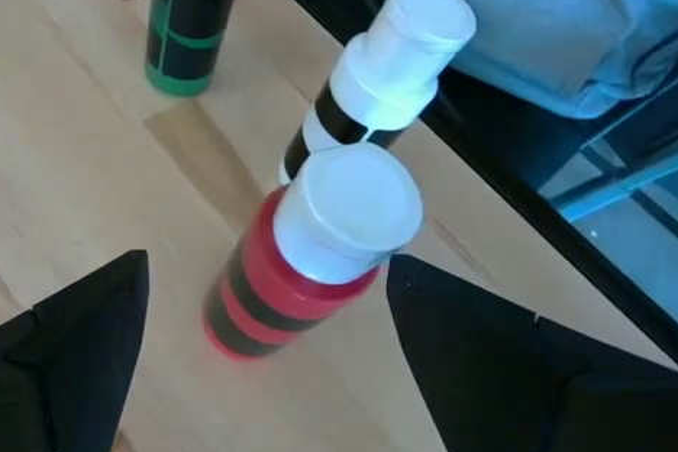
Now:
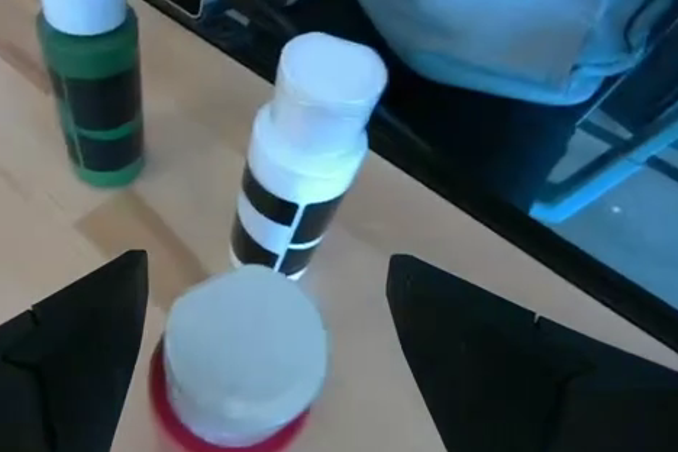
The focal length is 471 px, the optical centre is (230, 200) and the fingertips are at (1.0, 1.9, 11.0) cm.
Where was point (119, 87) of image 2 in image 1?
[216, 0]
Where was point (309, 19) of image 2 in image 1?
out of view
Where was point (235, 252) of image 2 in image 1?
[287, 171]
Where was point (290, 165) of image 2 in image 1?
[371, 89]
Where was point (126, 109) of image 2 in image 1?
[216, 23]
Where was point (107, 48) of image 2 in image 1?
out of view
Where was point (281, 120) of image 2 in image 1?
[375, 48]
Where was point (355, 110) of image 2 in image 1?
[443, 50]
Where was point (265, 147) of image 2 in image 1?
[352, 69]
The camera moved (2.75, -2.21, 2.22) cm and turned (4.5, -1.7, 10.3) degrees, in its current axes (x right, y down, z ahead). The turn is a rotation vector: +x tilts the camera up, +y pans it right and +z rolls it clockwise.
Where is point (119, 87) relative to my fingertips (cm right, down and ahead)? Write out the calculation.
Same point in image 1: (216, 0)
Lens distortion: small
Corrected for the turn = (216, 0) rotated by (-4.5, 1.7, -10.3) degrees = (199, 47)
Disparity in x = 199 - 119 = 80 px
Pixels from centre = 199 - 230 = -31 px
Depth = (focal length * move right - pixels from centre * move ahead) / disparity = (471 * 2.75 - (-31) * 2.22) / 80 = (1295.25 - (-68.82)) / 80 = 1364.07 / 80 = 17.1 cm
Right of the camera = (x - centre x) * depth / focal length = (119 - 230) * 17.1 / 471 = -4.0 cm
Down from the camera = (y - centre y) * depth / focal length = (87 - 200) * 17.1 / 471 = -4.1 cm
Offset = (right, down, depth) - fingertips = (-4.0, -4.1, 17.1) - (1.0, 1.9, 11.0) = (-5.0, -6.0, 6.1) cm
Between the fingers? no
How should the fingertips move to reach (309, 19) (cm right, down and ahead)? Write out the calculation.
Same point in image 1: out of view, so can't triangulate
Estimated depth: about 25.3 cm
Right of the camera = (x - centre x) * depth / focal length = (309 - 230) * 25.3 / 471 = 4.2 cm
Down from the camera = (y - centre y) * depth / focal length = (19 - 200) * 25.3 / 471 = -9.7 cm
Offset = (right, down, depth) - fingertips = (4.2, -9.7, 25.3) - (1.0, 1.9, 11.0) = (3.2, -11.6, 14.3) cm
Between the fingers? no
